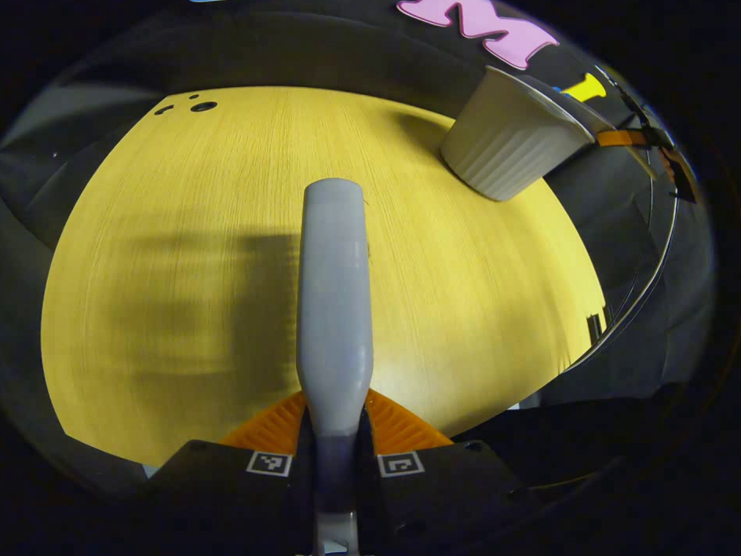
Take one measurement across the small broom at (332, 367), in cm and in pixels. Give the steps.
Physical span ≈ 3.3 cm
Opposite edges: (297, 367), (372, 367)
Apparent span = 372 - 297 = 75 px
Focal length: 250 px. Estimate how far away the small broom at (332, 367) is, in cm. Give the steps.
Distance = focal length * physical span / apparent span = 250 * 3.3 / 75 = 11.0 cm
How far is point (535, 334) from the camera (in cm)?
29.9
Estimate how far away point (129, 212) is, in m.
0.234
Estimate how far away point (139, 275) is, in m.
0.212
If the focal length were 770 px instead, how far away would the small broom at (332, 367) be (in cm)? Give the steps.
Distance = focal length * physical span / apparent span = 770 * 3.3 / 75 = 33.9 cm
